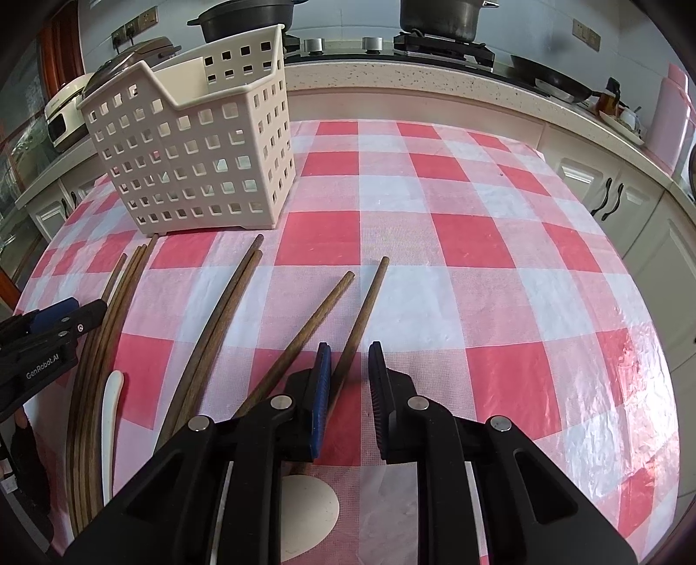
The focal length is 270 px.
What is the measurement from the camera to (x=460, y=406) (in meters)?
0.12

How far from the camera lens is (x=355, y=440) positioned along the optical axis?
0.354ft

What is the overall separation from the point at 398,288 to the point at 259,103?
0.14 meters

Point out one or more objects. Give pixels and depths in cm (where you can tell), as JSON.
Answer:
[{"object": "chopstick", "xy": [366, 304], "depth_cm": 15.2}, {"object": "white spoon", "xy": [111, 413]}]

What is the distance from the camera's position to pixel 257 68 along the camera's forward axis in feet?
0.48

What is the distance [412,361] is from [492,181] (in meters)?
0.22

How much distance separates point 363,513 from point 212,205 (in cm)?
21.0

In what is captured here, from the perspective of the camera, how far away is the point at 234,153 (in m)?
0.14

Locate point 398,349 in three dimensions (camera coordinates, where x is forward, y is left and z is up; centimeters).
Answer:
(13.5, -2.5, -3.2)

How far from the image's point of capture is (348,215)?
7.92 inches

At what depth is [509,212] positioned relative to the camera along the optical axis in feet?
0.68

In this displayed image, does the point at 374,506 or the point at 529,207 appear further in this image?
the point at 529,207

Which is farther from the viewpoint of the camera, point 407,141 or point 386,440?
point 407,141

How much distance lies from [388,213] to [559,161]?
0.48 meters

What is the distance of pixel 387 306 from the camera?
5.95 inches

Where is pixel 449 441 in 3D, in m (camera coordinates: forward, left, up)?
(0.058, -0.026, -0.040)

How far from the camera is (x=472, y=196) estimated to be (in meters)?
0.22

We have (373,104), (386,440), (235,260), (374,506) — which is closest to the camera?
(386,440)
